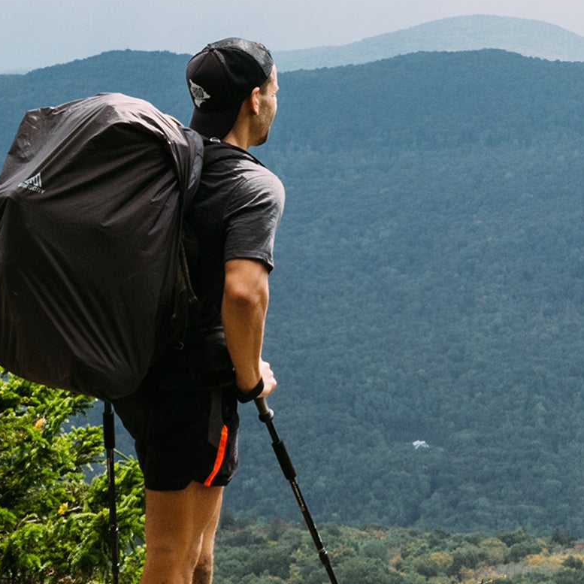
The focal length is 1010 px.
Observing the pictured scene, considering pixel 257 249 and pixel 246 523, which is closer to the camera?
pixel 257 249

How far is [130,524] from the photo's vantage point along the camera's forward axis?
6.21 meters

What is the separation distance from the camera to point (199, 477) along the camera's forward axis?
126 inches

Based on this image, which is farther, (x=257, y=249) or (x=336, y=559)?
(x=336, y=559)

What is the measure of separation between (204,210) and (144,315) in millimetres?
404

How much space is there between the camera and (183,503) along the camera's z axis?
3242 mm

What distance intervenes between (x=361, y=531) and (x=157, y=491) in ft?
232

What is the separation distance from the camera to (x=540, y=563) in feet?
185

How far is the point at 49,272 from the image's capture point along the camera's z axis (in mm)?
2817

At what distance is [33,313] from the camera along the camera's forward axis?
2.83 m

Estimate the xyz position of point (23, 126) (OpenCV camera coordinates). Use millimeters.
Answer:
(-826, -511, 3184)

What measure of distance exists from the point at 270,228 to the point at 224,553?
52.4 metres

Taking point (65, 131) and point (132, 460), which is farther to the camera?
point (132, 460)

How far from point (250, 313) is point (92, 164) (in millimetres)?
613

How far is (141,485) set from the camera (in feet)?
21.4

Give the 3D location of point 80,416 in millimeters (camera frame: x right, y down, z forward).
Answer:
(-1484, 875, 7269)

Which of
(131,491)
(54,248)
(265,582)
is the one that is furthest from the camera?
(265,582)

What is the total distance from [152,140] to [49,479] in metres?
3.99

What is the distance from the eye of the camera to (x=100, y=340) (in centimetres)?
284

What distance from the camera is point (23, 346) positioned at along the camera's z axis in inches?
112

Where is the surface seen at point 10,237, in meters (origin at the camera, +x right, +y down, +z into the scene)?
(-0.76, -0.15, 2.81)

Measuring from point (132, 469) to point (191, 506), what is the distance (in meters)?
3.45

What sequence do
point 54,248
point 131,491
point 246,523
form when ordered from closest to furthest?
point 54,248 < point 131,491 < point 246,523
